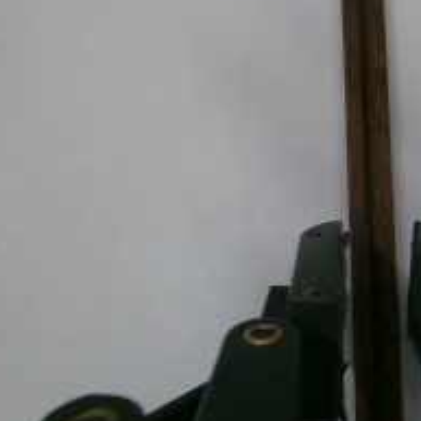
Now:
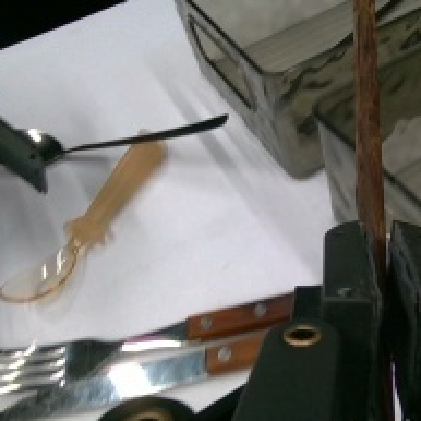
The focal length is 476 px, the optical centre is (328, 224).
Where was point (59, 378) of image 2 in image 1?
out of view
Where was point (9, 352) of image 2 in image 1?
out of view
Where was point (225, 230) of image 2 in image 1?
out of view
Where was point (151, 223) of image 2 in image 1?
out of view
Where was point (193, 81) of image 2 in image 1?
out of view
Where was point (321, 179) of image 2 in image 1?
out of view
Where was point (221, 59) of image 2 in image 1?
out of view
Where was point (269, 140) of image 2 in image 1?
out of view
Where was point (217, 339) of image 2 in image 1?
out of view
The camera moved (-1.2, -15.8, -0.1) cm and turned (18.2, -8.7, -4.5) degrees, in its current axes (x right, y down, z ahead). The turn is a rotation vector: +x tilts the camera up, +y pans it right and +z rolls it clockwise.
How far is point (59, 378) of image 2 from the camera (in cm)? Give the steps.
Match in image 1: out of view, so can't triangulate
Depth by eye ≈ 22.4 cm
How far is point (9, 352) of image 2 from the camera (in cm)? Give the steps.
Match in image 1: out of view, so can't triangulate
Depth by eye ≈ 23.9 cm
